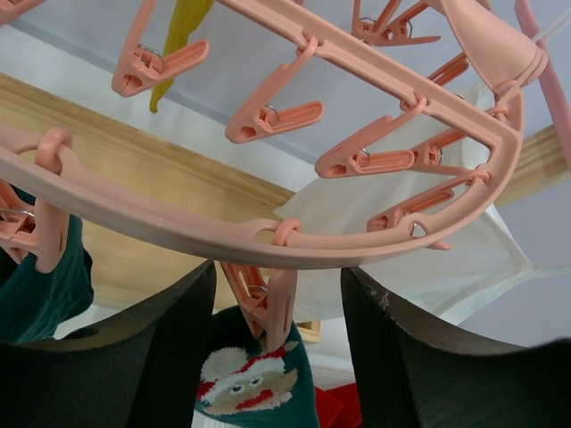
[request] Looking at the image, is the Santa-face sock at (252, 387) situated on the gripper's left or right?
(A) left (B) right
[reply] (A) left
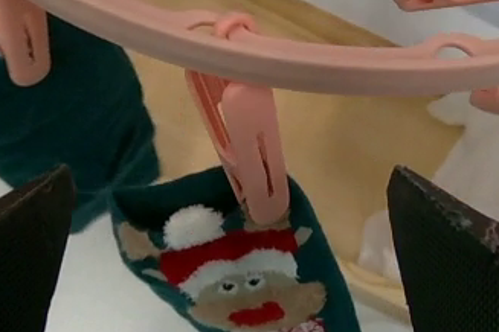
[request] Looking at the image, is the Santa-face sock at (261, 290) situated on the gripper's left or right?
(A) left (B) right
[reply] (B) right
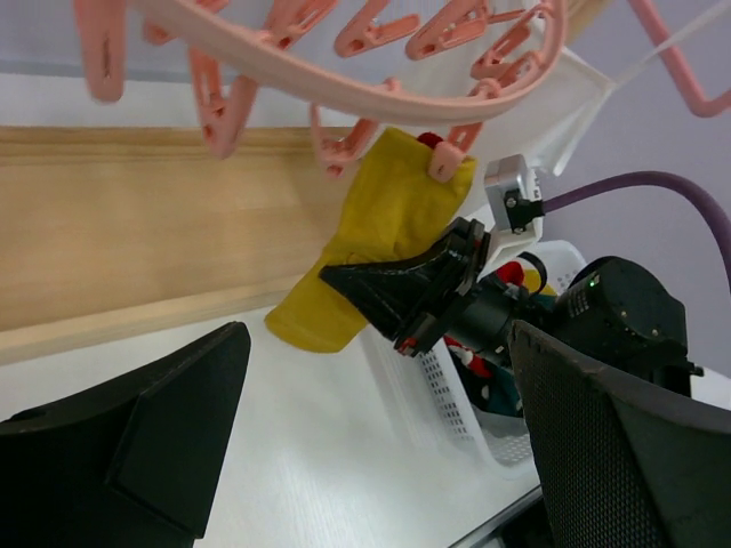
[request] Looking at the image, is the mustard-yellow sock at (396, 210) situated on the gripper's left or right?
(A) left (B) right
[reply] (B) right
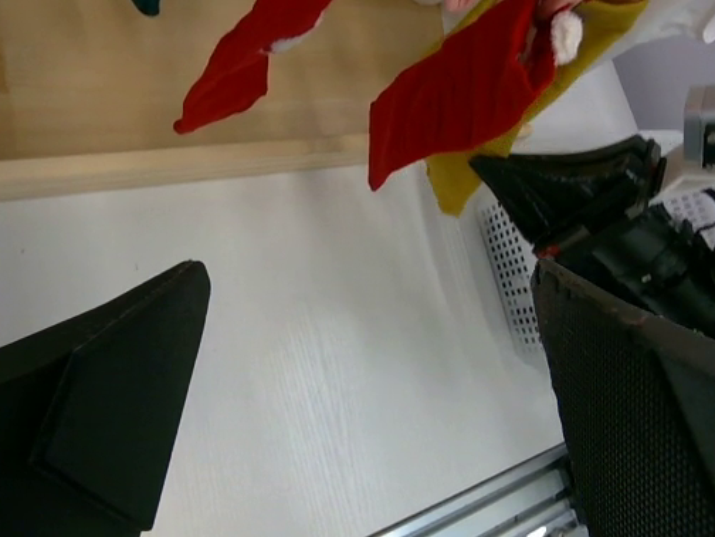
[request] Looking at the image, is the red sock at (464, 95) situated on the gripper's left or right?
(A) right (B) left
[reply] (A) right
